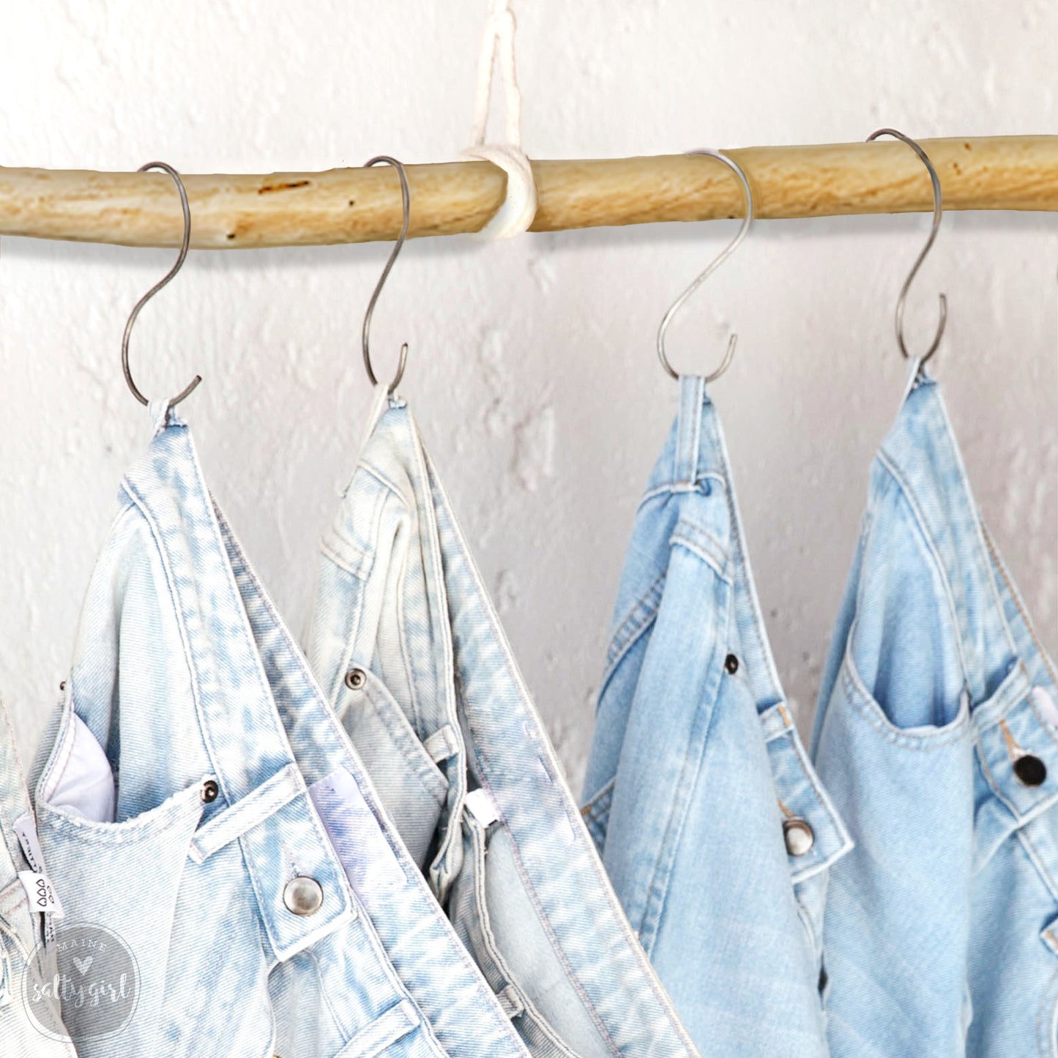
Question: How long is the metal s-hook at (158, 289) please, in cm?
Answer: About 9.5 cm

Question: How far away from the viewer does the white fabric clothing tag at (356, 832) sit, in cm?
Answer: About 86.8 cm

